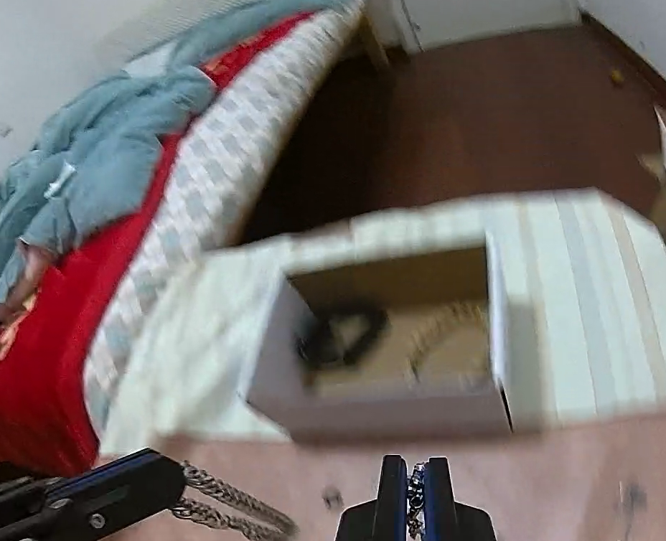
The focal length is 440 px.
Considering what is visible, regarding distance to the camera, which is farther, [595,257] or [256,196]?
[256,196]

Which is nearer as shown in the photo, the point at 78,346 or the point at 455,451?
the point at 455,451

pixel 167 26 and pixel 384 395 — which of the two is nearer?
pixel 384 395

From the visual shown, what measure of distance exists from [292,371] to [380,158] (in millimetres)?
1202

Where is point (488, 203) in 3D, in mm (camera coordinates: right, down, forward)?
(153, -72, 426)

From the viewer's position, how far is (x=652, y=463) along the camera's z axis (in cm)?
20.5

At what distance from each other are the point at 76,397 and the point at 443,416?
0.467 m

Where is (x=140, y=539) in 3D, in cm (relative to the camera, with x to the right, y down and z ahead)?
(-19.8, 23.9, 33.7)

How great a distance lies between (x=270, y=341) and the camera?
0.342 metres

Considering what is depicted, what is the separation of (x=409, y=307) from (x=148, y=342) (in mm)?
336

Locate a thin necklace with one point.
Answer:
(629,501)

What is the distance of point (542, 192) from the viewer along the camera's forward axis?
41.19 inches

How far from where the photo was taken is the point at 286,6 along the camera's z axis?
5.105 feet

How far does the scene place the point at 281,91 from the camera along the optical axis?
40.18 inches

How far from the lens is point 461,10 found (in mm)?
1916

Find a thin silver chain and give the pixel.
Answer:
(415,501)

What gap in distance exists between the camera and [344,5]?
1.511 metres

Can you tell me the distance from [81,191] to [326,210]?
30.06 inches

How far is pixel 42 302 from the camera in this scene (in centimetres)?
68.6
